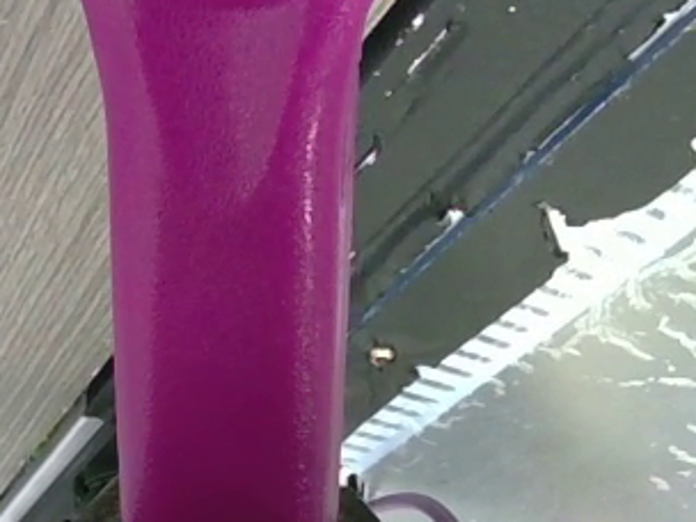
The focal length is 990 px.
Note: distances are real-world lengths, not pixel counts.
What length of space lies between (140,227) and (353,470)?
0.364m

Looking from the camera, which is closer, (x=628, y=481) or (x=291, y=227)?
(x=291, y=227)

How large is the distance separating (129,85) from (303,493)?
0.043 metres

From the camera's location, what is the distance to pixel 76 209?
0.304 metres

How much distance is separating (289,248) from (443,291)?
255mm

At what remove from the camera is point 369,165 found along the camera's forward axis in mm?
300

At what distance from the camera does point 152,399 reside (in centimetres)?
9.6

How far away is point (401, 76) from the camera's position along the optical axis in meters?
0.276

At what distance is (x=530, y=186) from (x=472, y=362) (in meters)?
0.094

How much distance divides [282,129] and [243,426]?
29mm

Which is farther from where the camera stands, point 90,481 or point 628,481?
point 628,481

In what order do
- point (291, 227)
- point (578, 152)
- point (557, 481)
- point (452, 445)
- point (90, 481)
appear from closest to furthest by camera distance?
point (291, 227) → point (90, 481) → point (578, 152) → point (452, 445) → point (557, 481)

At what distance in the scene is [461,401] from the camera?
402 millimetres

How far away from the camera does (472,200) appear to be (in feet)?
1.031

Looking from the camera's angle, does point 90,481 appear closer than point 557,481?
Yes

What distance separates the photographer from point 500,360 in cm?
38.3

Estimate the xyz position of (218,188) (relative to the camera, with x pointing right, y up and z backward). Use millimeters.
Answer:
(-12, 6, -90)

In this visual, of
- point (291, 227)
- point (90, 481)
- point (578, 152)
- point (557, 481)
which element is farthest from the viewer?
point (557, 481)

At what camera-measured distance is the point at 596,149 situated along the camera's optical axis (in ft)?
0.982

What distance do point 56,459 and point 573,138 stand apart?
0.253 metres

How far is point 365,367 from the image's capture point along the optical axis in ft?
1.229

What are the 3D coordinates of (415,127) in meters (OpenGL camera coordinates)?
(0.018, 0.037, -0.290)

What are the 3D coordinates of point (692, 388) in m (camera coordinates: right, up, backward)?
(0.136, -0.052, -0.407)
